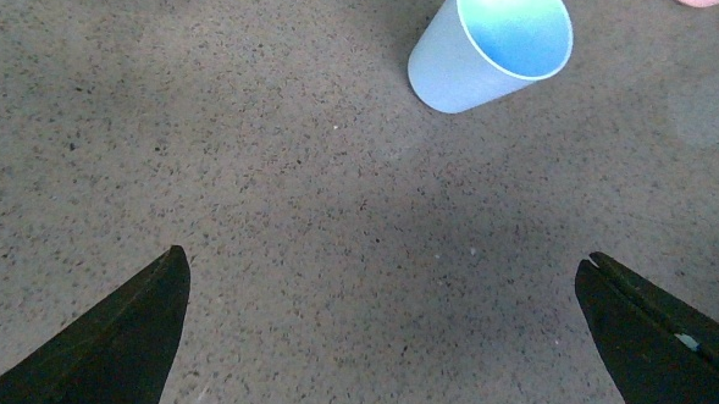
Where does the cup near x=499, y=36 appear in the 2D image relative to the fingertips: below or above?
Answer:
In the 2D image, the cup near x=499, y=36 is above the fingertips.
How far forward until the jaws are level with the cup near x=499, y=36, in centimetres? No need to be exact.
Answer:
Still 24 cm.
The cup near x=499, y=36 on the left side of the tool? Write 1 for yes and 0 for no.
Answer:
0
